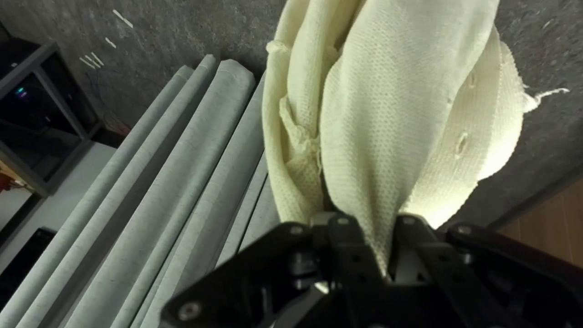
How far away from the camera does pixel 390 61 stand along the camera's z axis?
0.464 ft

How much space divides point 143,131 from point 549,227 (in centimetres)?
210.7

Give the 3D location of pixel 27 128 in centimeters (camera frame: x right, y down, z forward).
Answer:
(-211.3, -29.1, 266.7)

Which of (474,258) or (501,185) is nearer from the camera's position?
(474,258)

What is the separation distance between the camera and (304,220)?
0.15 meters

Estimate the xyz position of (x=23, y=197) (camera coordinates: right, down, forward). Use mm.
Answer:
(-2122, 255, 2637)

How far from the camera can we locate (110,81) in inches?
94.95

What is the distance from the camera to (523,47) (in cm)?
132.3

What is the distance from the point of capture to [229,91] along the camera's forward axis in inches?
66.07

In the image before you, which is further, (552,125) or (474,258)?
(552,125)

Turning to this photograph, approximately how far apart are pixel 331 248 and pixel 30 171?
3078 mm

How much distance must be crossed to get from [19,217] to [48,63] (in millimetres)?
1215

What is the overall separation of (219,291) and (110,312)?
1288 mm

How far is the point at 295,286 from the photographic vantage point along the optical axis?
12.3 cm

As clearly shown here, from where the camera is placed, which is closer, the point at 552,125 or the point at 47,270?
the point at 47,270

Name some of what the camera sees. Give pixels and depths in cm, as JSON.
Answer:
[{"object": "shirt", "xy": [391, 100], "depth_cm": 14.0}]

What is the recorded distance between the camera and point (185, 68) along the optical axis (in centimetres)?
191.4

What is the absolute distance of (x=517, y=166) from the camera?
5.884 feet
